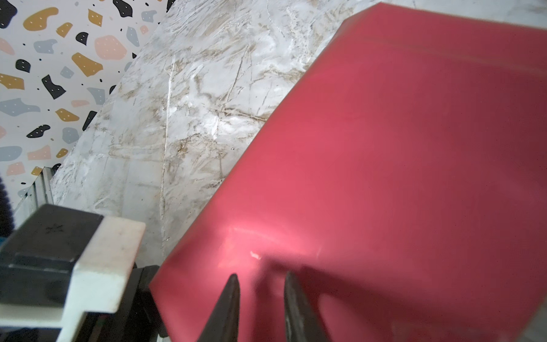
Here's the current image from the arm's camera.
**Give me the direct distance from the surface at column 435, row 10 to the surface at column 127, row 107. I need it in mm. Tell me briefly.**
Roughly 485 millimeters in a straight line.

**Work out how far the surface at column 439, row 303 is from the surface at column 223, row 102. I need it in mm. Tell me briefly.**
Approximately 271 millimeters.

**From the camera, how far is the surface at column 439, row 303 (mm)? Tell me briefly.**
About 78 millimeters.

